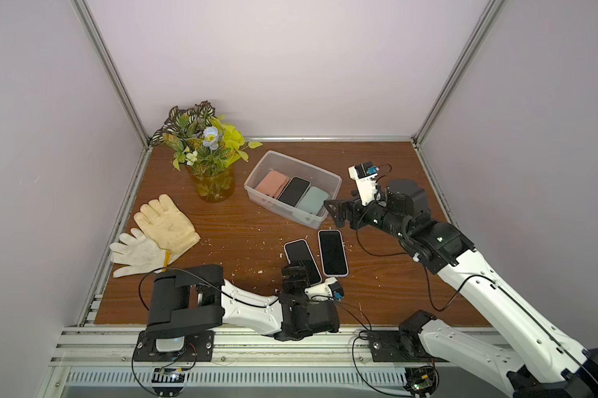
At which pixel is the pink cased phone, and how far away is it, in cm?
(273, 184), 106.6 cm
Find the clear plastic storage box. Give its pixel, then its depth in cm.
(299, 191), 104.8 cm
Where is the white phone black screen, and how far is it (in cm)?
(331, 244), 91.8 cm
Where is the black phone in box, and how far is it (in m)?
(293, 194), 1.046 m
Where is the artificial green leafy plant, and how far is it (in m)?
(204, 143), 0.871 m
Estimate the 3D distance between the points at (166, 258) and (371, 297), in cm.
62.2
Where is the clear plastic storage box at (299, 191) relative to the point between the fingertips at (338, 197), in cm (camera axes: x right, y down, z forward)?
-6.4, 1.7, 31.8
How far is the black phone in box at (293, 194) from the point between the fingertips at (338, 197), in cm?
32.9
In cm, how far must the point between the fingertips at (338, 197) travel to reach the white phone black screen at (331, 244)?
25.6
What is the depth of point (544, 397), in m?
0.39
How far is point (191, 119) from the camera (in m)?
0.97
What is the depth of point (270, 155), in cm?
107.4
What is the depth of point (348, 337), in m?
0.78
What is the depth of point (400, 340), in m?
0.68
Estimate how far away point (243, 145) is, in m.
0.91
